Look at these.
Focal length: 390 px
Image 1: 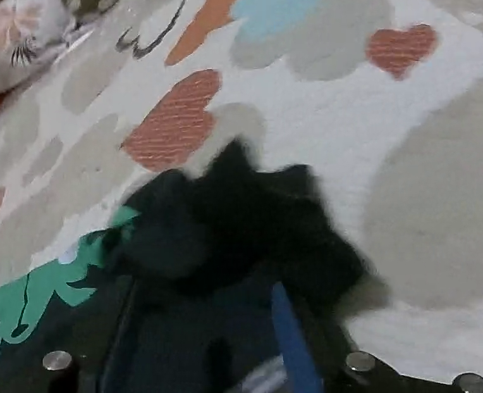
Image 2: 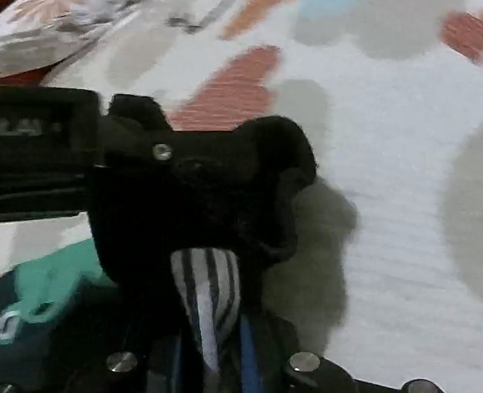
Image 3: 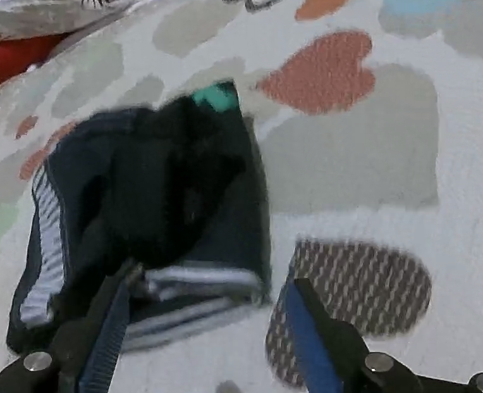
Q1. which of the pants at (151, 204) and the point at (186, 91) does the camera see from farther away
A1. The point at (186, 91).

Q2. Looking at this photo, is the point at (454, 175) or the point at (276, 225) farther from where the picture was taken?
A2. The point at (276, 225).

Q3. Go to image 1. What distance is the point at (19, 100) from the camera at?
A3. 59.1 cm.

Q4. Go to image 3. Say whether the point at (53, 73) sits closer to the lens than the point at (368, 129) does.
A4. No.

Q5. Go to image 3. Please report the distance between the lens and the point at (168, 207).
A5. 19.0 cm.

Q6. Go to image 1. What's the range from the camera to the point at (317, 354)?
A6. 8.3 cm.

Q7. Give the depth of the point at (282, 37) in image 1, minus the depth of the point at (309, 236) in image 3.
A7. 6.2 cm.

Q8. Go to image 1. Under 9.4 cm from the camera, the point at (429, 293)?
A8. No.

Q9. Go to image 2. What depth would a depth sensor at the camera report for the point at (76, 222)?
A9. 27.4 cm.

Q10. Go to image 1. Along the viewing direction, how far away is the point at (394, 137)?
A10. 17.3 cm.

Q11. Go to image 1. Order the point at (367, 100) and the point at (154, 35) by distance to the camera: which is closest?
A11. The point at (367, 100).

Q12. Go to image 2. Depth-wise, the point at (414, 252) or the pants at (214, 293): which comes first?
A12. The pants at (214, 293).

